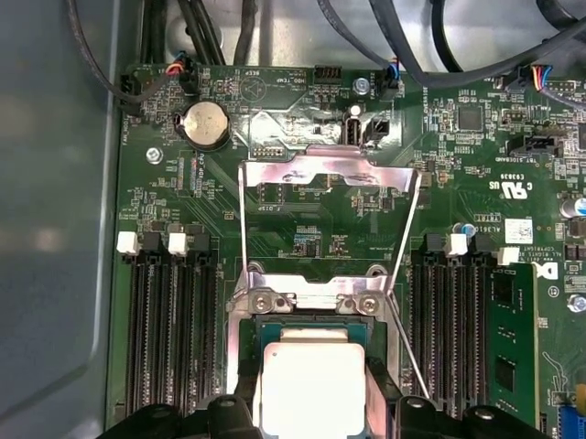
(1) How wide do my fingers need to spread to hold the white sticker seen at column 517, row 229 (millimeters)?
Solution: 13 millimeters
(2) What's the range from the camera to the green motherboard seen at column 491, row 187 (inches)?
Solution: 6.6 inches
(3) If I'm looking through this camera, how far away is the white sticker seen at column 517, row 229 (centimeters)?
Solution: 16.7 centimeters
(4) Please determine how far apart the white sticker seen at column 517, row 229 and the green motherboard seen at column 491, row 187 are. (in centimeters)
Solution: 2.3 centimeters
